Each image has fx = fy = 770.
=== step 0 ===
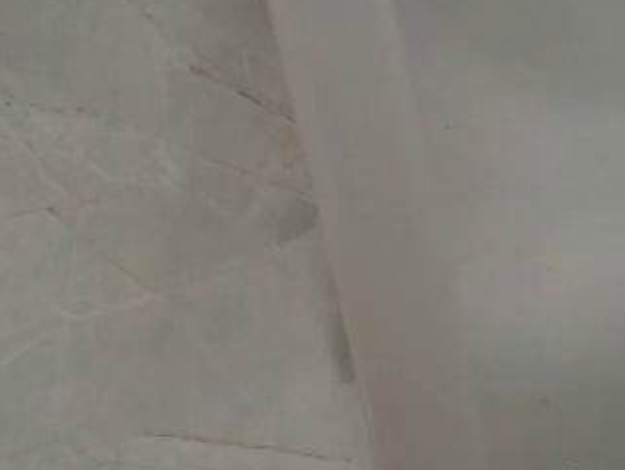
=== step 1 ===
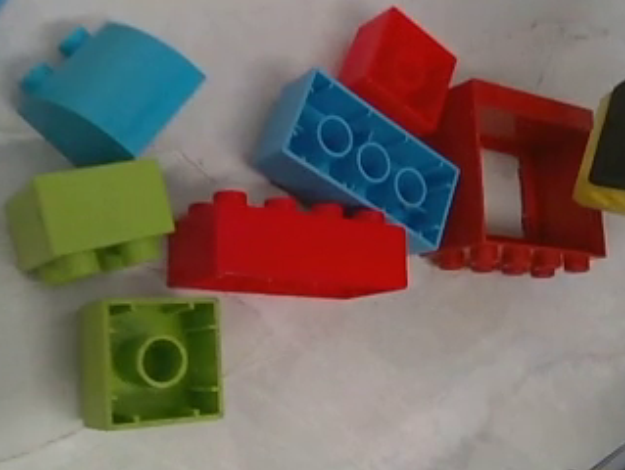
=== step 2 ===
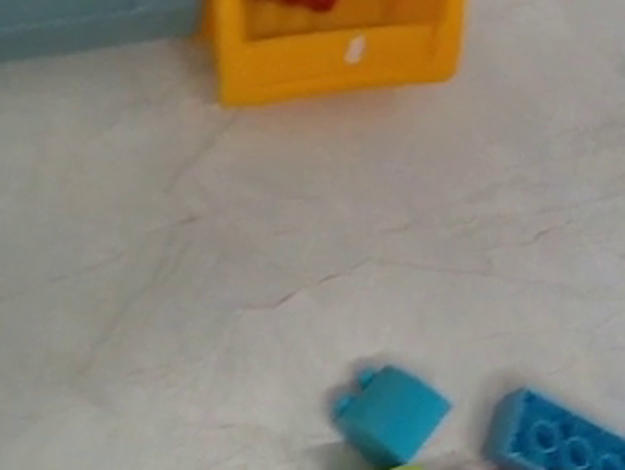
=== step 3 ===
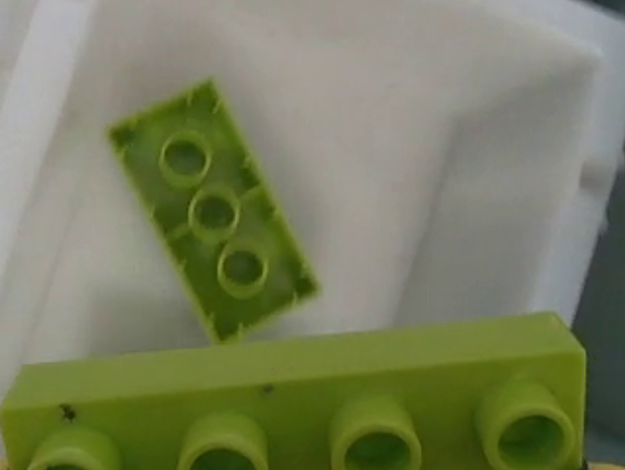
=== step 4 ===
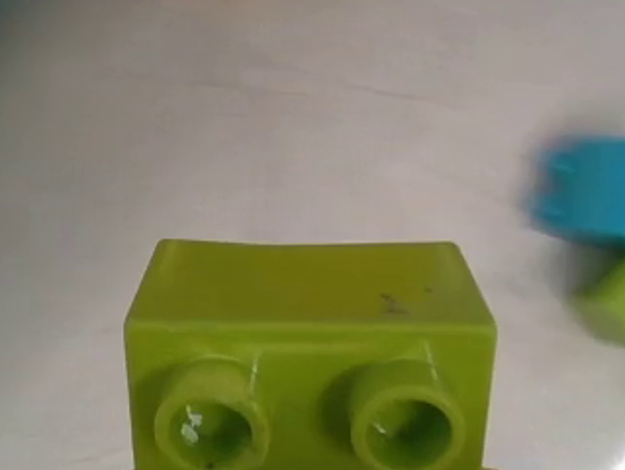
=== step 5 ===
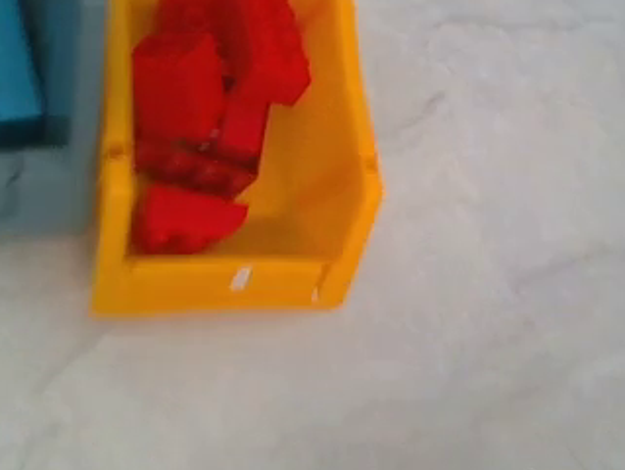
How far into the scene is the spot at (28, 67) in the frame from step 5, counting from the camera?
It's 330 mm away.
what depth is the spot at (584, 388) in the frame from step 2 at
362 mm, roughly.
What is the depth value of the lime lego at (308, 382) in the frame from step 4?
Roughly 65 mm.
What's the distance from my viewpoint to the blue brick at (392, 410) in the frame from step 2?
The depth is 304 mm.
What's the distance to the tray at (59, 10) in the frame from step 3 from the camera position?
Approximately 141 mm.
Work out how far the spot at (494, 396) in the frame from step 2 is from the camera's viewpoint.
Roughly 348 mm.
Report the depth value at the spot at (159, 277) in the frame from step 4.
Its depth is about 73 mm.
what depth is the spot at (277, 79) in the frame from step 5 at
364 mm or so.
